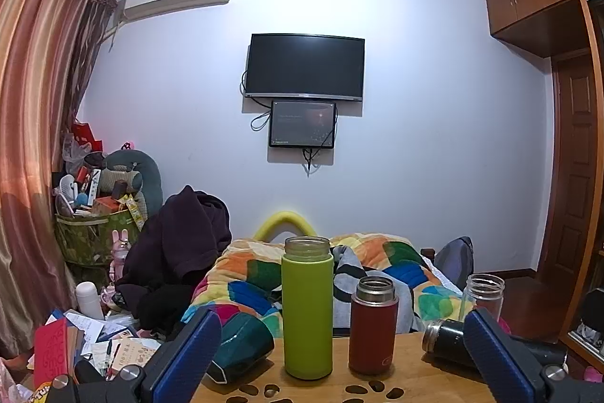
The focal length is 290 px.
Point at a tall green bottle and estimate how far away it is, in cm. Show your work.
Pixel: (307, 260)
Edges: (282, 308), (332, 308)
Apparent size = 332 - 282 = 50 px
Actual size ~ 5.9 cm
Depth = focal length * actual size / apparent size = 290 * 5.9 / 50 = 34.2 cm
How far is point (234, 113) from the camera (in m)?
1.65
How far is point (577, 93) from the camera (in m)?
1.60
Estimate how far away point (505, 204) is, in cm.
209.9
